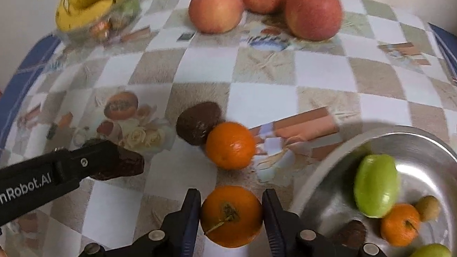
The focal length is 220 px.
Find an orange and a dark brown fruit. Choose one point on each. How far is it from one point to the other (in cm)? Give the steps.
Orange: at (230, 213), depth ≈ 10.6 cm
Dark brown fruit: at (195, 122), depth ≈ 18.0 cm
Gap in the image plane ≈ 5.9 cm
Depth gap = 18.0 - 10.6 = 7.4 cm
Straight-line distance = √(gap in the image plane² + depth gap²) = √(5.9² + 7.4²) = 9.5 cm
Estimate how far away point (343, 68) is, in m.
0.212
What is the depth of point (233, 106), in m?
0.209
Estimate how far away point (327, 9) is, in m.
0.198
